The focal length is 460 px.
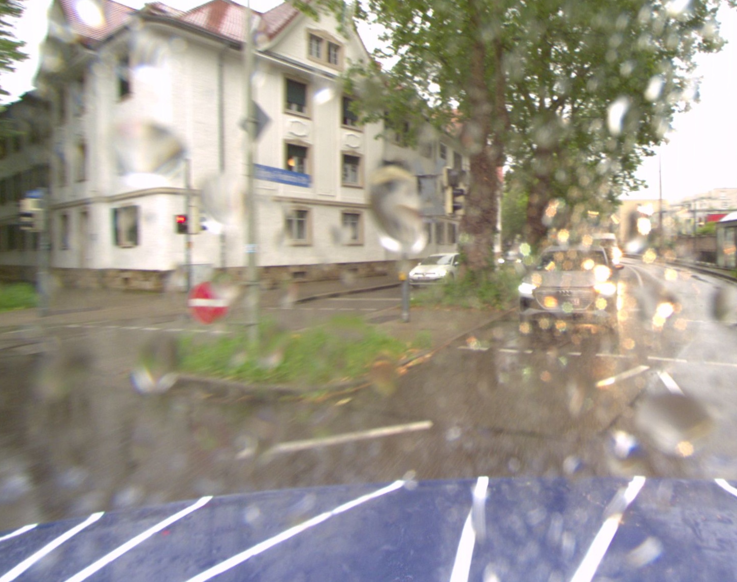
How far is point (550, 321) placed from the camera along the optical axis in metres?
8.23

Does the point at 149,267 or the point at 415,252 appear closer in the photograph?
the point at 149,267

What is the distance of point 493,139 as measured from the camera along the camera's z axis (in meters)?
11.7

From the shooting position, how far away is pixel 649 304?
11.9 metres

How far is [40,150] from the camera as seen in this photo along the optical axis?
29367mm

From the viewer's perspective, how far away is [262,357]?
289 inches

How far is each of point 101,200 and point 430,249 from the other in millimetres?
17449

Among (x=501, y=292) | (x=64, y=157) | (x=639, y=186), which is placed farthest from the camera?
(x=639, y=186)

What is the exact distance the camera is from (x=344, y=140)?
77.2ft

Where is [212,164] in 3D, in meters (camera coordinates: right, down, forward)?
(-5.80, -5.06, 19.99)

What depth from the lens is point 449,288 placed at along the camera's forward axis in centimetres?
1269

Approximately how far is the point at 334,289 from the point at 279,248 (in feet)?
11.5

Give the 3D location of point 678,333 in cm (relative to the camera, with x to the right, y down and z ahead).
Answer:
(590, 88, 777)

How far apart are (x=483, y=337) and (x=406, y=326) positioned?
199cm

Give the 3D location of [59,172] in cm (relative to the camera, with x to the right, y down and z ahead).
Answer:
(-1409, -584, 2613)

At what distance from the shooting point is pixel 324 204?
23068mm

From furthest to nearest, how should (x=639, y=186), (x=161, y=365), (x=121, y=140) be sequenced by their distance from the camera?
(x=639, y=186)
(x=121, y=140)
(x=161, y=365)

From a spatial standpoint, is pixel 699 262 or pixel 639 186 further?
pixel 639 186

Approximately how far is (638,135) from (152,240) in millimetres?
18717

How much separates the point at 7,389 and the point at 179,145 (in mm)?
13623

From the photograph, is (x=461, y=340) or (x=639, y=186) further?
(x=639, y=186)

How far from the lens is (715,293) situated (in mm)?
13687

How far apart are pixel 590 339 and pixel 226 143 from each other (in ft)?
56.0
